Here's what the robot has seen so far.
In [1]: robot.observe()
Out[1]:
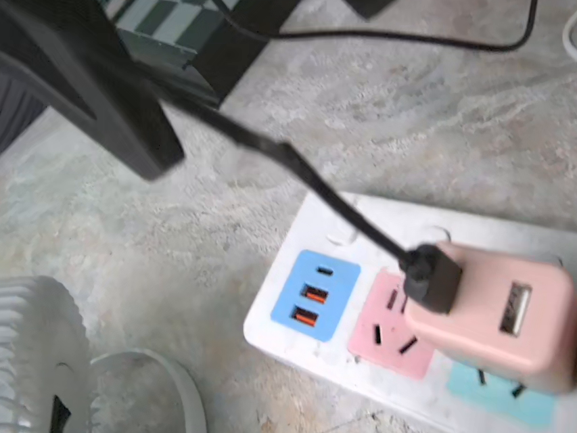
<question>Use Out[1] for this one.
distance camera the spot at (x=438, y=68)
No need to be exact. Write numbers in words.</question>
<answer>Twenty-eight centimetres.</answer>
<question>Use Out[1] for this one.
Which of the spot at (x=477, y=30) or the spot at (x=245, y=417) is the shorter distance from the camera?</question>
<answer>The spot at (x=245, y=417).</answer>
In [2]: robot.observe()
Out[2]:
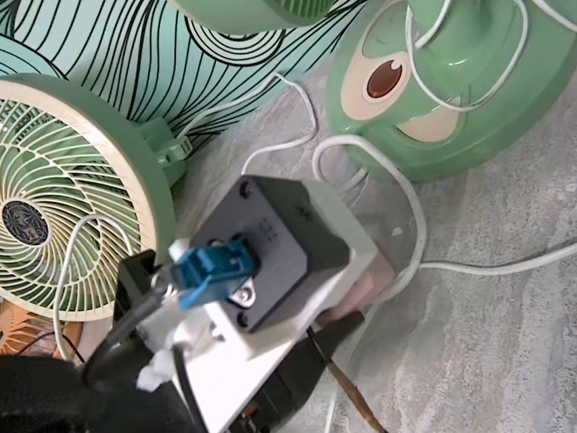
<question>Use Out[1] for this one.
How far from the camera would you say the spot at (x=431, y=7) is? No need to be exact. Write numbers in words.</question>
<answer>Thirty-one centimetres.</answer>
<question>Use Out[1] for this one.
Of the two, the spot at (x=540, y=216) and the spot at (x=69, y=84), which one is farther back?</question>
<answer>The spot at (x=540, y=216).</answer>
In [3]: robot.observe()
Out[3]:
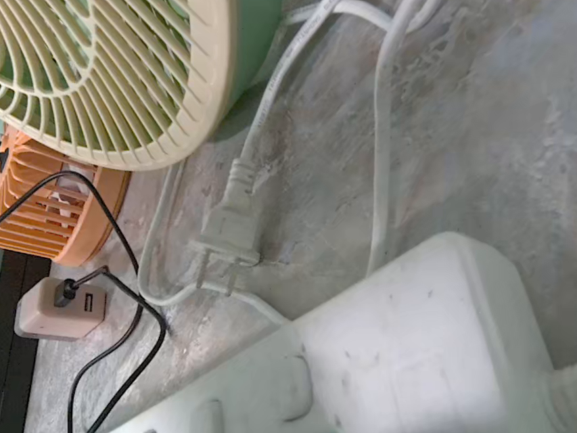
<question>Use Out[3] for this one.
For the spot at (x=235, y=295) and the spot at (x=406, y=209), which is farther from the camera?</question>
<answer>The spot at (x=235, y=295).</answer>
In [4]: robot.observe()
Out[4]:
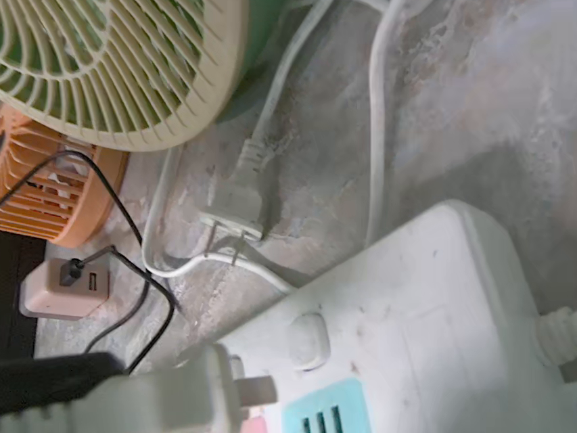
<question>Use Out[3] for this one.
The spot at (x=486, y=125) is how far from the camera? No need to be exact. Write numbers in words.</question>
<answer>Fourteen centimetres.</answer>
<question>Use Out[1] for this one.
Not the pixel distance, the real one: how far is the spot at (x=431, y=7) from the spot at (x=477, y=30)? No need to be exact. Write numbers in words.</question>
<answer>Four centimetres.</answer>
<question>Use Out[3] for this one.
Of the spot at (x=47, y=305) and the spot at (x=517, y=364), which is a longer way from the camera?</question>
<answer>The spot at (x=47, y=305).</answer>
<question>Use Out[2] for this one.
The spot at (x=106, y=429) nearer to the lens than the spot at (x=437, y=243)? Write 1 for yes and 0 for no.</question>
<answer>1</answer>
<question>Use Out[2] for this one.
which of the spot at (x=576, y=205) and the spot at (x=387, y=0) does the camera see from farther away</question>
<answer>The spot at (x=387, y=0).</answer>
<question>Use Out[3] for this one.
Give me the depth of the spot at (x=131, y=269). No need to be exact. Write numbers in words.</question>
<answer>Thirty-three centimetres.</answer>
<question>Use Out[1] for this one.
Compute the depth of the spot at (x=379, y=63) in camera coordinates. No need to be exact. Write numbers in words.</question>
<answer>Thirty-one centimetres.</answer>
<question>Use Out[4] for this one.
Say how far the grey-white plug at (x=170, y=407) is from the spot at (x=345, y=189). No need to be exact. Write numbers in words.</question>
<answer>Twelve centimetres.</answer>
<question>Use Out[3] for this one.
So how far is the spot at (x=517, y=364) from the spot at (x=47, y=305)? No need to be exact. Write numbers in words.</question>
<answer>Thirty-one centimetres.</answer>
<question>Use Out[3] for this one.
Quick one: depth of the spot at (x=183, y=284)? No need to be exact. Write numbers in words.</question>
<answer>Twenty-six centimetres.</answer>
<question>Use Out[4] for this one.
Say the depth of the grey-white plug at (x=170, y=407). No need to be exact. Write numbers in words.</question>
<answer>Nine centimetres.</answer>
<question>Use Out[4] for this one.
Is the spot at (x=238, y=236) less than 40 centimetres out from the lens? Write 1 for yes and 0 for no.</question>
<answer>1</answer>
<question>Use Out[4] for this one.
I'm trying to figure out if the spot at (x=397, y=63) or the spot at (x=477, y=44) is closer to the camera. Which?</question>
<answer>The spot at (x=477, y=44).</answer>
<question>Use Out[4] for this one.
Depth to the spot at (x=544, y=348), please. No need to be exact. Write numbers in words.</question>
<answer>Ten centimetres.</answer>
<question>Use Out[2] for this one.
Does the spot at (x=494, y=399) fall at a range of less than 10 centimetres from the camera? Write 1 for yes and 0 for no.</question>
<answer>0</answer>
